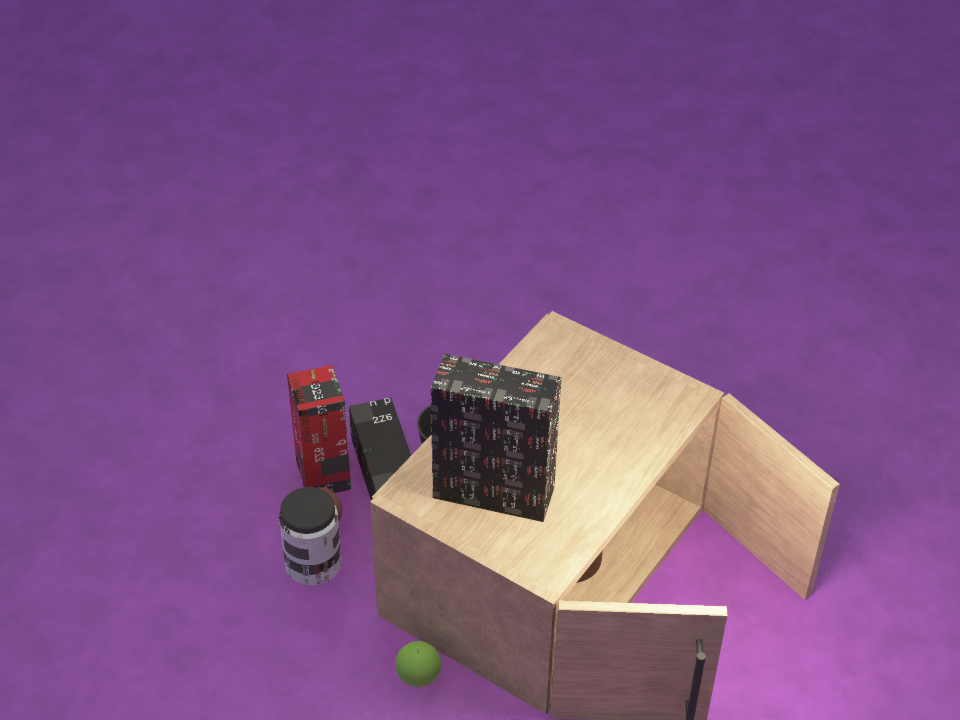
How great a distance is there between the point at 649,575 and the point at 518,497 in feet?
1.157

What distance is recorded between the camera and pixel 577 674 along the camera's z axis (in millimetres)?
2142

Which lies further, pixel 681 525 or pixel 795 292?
pixel 795 292

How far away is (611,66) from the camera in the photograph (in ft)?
10.689

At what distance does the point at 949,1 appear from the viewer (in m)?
3.427

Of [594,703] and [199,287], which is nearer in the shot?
[594,703]

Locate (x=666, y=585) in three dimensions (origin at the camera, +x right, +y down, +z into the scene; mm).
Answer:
(268, 324, 2378)

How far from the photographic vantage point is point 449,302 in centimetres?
278.5

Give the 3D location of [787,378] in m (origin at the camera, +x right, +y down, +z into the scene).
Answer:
(0.496, 0.030, 2.668)

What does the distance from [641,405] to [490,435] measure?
0.319 m

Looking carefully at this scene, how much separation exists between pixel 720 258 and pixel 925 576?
2.357 feet

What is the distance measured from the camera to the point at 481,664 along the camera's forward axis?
2247 millimetres

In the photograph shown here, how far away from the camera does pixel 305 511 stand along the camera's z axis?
229.7 cm

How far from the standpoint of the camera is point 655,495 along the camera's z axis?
2473 mm

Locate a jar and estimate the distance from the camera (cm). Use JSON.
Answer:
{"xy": [310, 536], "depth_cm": 228.9}

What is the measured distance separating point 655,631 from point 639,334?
2.527 ft

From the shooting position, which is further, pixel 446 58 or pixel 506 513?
pixel 446 58

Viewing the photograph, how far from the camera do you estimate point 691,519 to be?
2444mm
